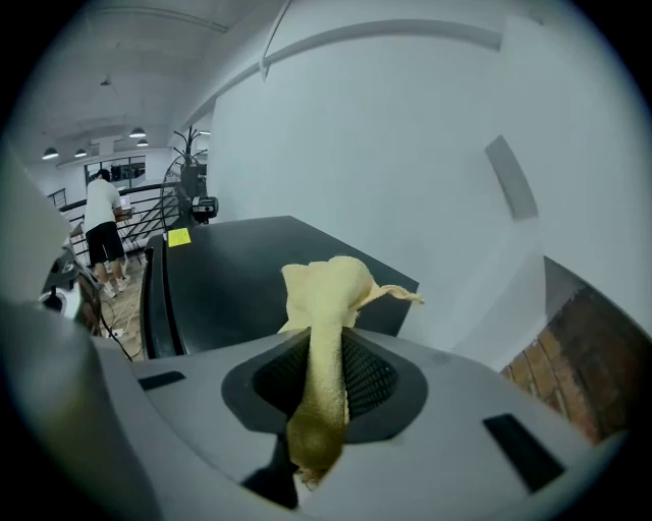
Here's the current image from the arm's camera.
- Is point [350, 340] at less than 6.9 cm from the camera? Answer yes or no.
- no
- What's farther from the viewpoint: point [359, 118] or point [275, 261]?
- point [359, 118]
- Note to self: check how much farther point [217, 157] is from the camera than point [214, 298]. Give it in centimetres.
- 98.9 cm
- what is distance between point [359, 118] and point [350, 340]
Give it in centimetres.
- 69.5 cm
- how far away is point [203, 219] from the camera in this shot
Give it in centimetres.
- 94.1 cm
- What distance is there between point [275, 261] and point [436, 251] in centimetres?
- 49.2 cm
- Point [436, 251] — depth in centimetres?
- 45.3 cm
